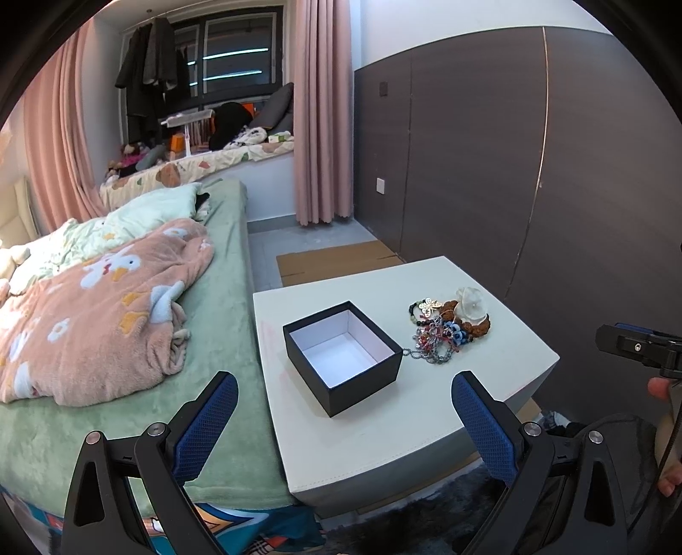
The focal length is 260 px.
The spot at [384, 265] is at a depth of 1.424 meters.
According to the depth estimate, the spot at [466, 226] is 0.914 meters from the camera.
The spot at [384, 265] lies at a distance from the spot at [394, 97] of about 0.948 meters.
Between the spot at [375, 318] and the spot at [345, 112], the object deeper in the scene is the spot at [345, 112].
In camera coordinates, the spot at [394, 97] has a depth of 1.072 meters.
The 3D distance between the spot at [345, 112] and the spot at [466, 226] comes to 1.163 meters.
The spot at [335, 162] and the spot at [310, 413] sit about 1.707 meters from each other.
